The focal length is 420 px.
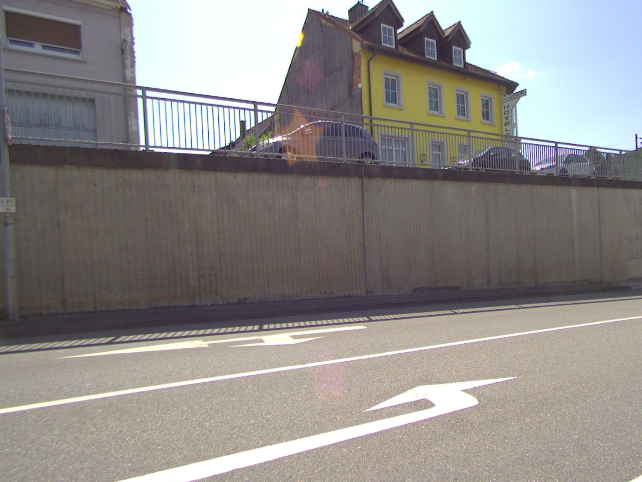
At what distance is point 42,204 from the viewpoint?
7810 mm

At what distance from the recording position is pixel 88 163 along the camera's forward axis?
821cm

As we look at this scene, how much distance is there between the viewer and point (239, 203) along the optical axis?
9.67m

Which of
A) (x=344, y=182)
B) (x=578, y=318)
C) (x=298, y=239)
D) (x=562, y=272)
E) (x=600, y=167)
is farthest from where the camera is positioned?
(x=600, y=167)

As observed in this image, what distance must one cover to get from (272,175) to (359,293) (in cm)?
382

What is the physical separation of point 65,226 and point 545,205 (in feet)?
50.0

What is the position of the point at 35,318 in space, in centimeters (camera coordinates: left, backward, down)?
(495, -735, 130)

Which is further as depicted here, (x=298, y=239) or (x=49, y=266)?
(x=298, y=239)

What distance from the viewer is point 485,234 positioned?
1384 centimetres

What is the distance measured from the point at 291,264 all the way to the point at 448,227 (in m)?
5.52

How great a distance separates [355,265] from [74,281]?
21.2ft

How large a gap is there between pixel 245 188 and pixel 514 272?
10.1m

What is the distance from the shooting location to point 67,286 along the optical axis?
7965mm

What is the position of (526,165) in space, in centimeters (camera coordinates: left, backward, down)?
(-755, -1523, -266)

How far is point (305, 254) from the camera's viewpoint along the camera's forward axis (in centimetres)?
1049

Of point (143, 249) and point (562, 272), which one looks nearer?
point (143, 249)

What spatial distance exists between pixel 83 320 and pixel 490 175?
12.3 m

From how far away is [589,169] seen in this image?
1732cm

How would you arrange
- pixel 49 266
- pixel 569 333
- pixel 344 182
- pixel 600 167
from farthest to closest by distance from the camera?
pixel 600 167, pixel 344 182, pixel 49 266, pixel 569 333

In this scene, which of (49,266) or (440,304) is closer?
(49,266)

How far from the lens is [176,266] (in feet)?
29.5

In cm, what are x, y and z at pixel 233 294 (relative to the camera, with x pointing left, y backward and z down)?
(199, -954, 117)

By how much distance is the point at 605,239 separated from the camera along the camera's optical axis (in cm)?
1770
